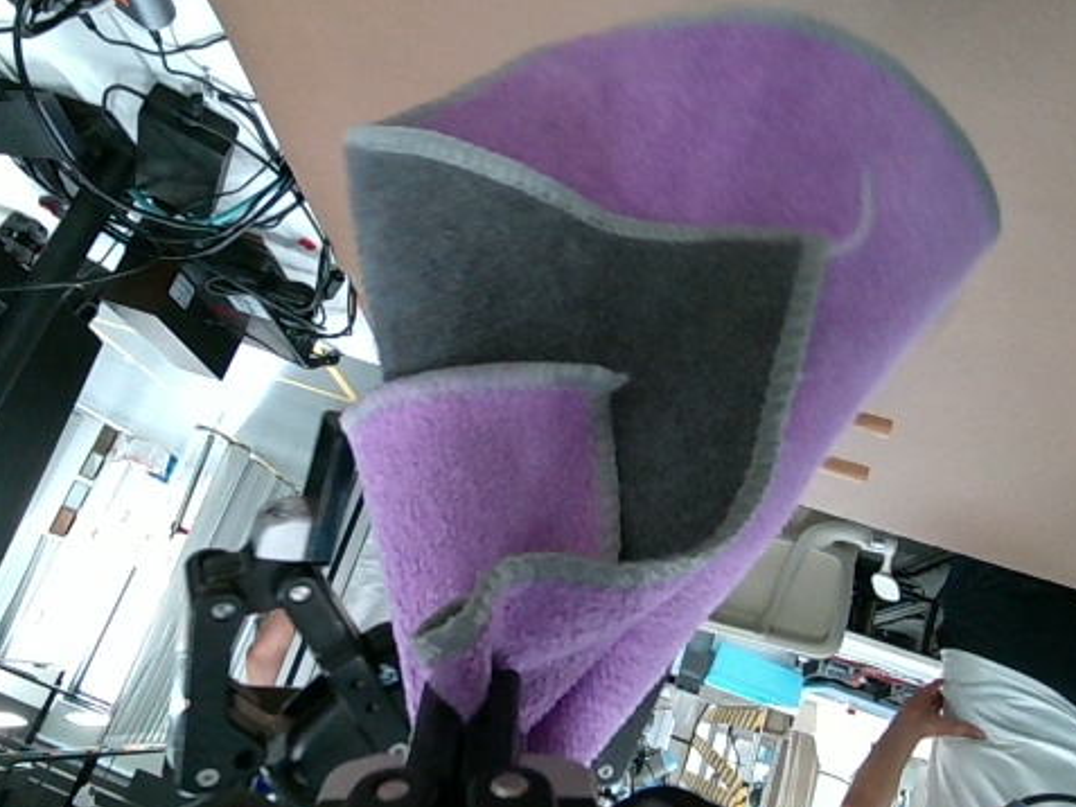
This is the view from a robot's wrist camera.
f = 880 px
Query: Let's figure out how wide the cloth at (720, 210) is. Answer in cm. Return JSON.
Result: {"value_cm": 11}
